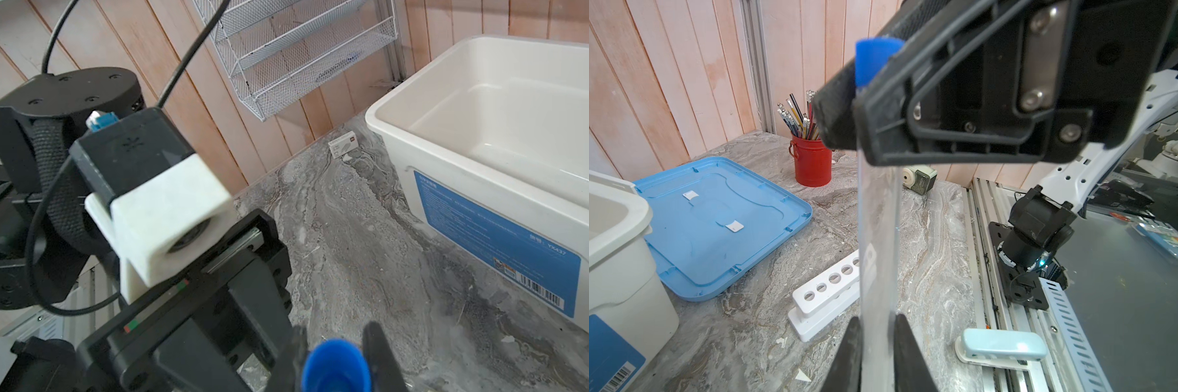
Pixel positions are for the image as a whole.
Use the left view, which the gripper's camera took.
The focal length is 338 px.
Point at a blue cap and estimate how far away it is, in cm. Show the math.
Pixel: (334, 386)
Edges: (302, 388), (370, 388)
Apparent size = 370 - 302 = 68 px
Real size ≈ 1.4 cm
Depth = focal length * real size / apparent size = 338 * 1.4 / 68 = 7.0 cm
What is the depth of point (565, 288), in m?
0.307
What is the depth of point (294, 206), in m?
0.600
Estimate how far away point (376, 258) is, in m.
0.467
